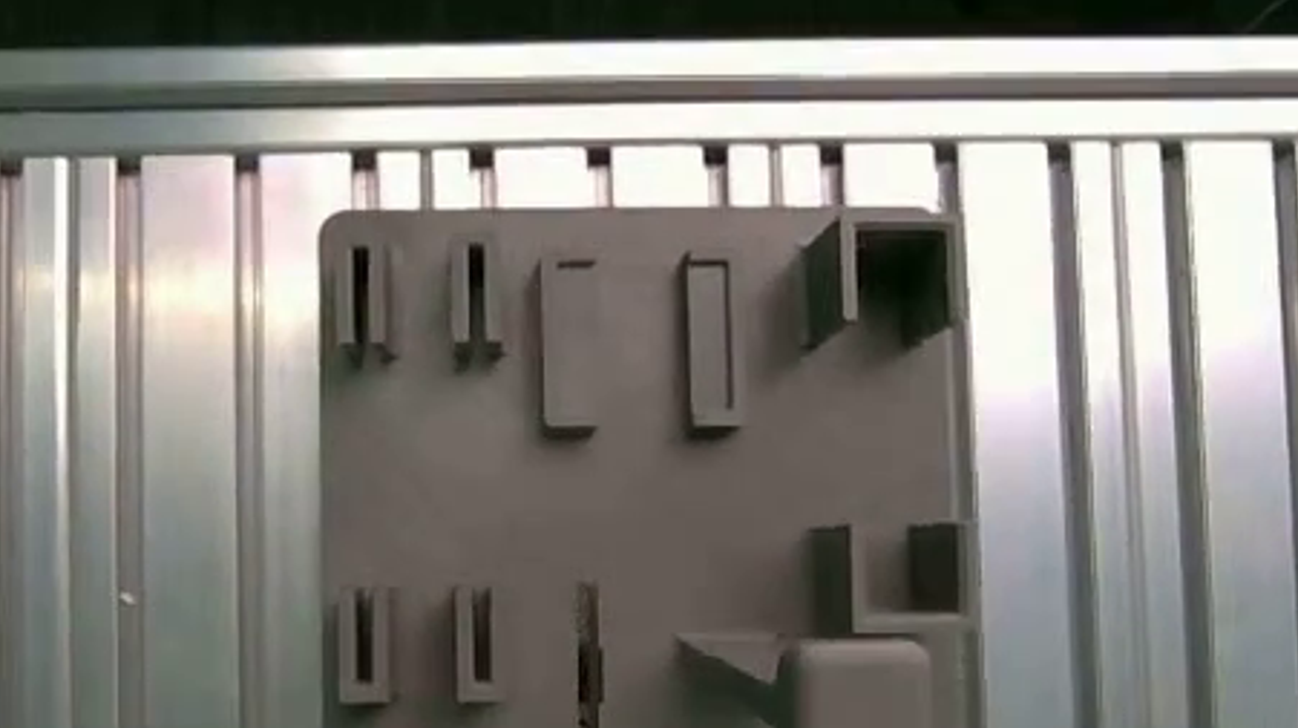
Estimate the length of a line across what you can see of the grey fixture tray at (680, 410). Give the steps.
Physical size ≈ 19.9 cm
Opposite edges: (327, 546), (972, 539)
Size in pixels = sqrt((972 - 327)^2 + (546 - 539)^2) = 645 px
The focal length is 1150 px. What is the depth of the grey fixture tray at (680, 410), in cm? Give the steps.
Distance = focal length * physical size / size in pixels = 1150 * 19.9 / 645 = 35.5 cm
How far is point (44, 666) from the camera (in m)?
0.372
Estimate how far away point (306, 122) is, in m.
0.382
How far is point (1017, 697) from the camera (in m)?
0.377
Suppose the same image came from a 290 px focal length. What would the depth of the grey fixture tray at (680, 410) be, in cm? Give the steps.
Distance = focal length * physical size / size in pixels = 290 * 19.9 / 645 = 8.9 cm
